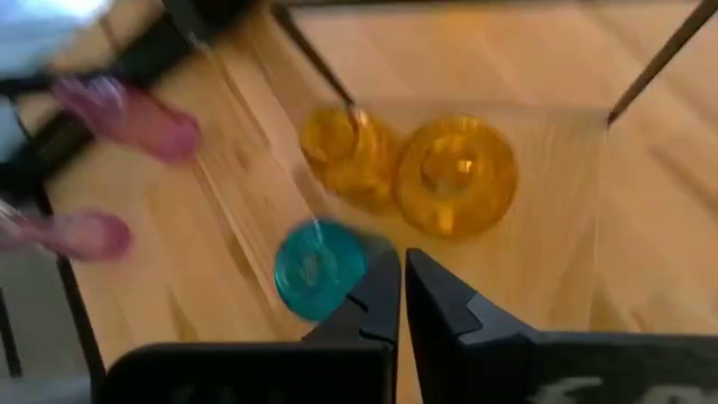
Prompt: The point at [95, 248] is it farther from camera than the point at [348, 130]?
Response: yes

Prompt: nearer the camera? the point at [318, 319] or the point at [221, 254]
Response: the point at [318, 319]

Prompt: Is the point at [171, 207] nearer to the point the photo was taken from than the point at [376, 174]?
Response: no

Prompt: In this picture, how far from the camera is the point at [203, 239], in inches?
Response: 16 inches

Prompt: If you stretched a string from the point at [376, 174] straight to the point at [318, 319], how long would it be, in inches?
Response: 4 inches

